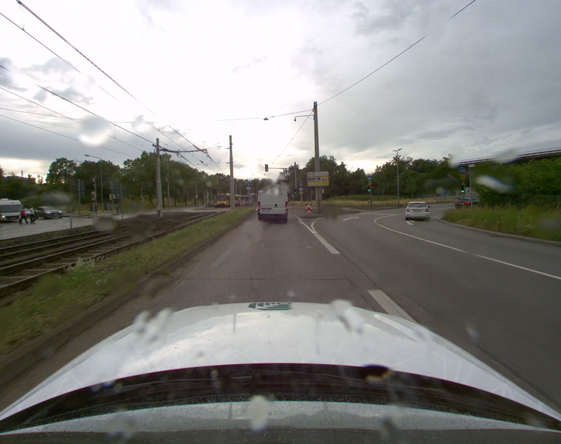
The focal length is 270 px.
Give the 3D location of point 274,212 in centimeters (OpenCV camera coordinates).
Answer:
(-45, -61, 1710)

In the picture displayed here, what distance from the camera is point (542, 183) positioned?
21637mm

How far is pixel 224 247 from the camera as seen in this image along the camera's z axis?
8480mm

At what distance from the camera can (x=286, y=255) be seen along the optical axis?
729 cm

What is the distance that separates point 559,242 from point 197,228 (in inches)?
517

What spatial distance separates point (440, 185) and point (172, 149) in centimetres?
6029

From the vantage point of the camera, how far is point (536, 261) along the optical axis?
22.0 feet

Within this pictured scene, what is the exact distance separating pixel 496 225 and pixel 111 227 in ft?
69.8

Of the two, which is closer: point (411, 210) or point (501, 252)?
point (501, 252)

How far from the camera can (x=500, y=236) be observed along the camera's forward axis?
1149 centimetres

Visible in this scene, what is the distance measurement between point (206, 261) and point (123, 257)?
1861 millimetres

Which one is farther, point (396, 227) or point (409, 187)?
point (409, 187)

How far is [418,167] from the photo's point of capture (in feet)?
251

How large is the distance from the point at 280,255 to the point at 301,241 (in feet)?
8.33

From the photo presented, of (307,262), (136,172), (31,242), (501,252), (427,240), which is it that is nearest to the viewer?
(307,262)

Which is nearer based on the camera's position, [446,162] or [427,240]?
[427,240]

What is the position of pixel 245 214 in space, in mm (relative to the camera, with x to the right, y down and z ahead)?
(-3111, -703, 22607)

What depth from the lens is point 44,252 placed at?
8321 mm

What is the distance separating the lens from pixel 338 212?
2808 centimetres

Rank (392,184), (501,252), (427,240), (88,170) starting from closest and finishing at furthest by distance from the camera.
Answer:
1. (501,252)
2. (427,240)
3. (392,184)
4. (88,170)

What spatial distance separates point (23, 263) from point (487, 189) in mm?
33076

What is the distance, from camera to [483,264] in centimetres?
639

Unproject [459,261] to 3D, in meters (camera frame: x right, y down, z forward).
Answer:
(4.24, 0.90, 6.70)
